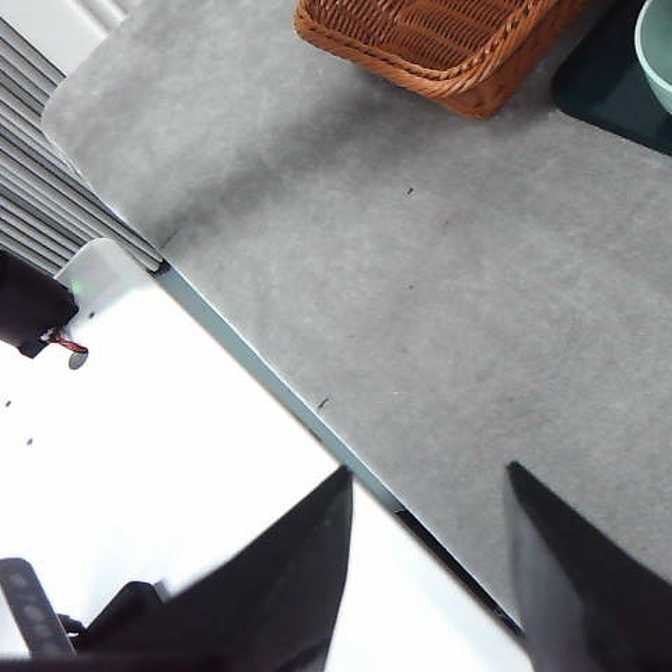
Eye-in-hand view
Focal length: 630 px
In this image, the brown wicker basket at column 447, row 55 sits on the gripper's right.
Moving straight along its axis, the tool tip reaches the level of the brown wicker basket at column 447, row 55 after 0.403 meters.
